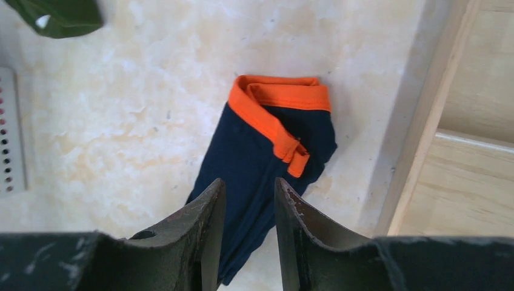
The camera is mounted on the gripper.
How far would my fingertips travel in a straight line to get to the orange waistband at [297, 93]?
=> About 10.0 cm straight-line.
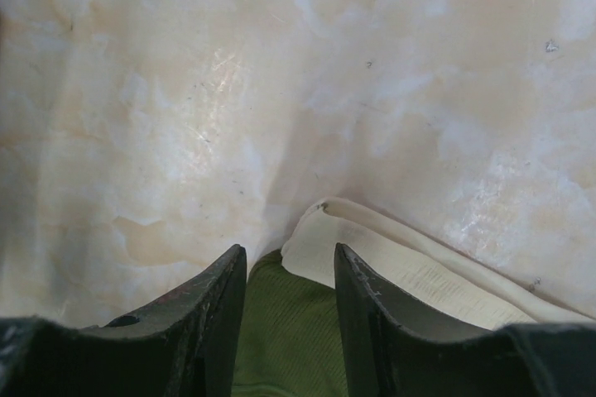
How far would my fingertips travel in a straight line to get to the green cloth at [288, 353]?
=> About 7.6 cm straight-line.
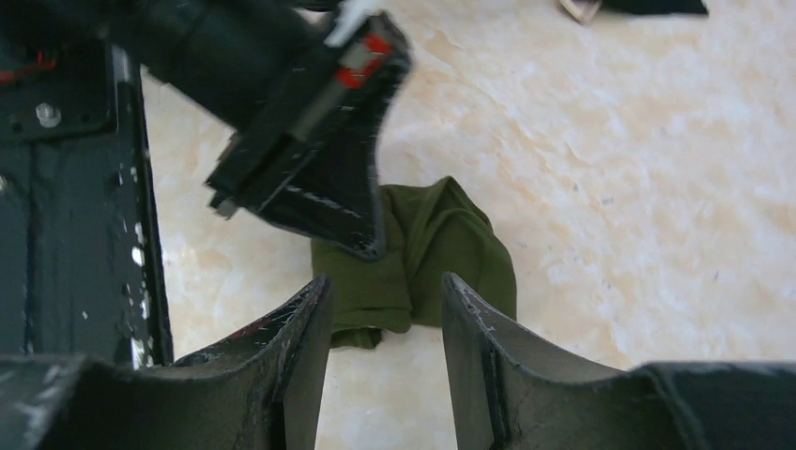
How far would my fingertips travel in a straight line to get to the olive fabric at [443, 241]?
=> About 11.1 cm straight-line.
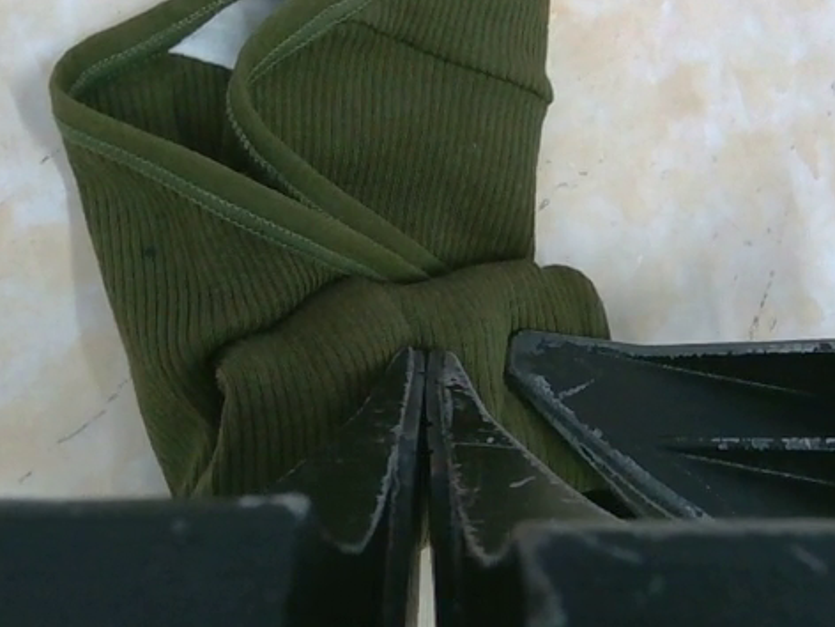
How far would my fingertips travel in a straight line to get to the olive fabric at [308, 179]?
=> About 4.5 cm straight-line.
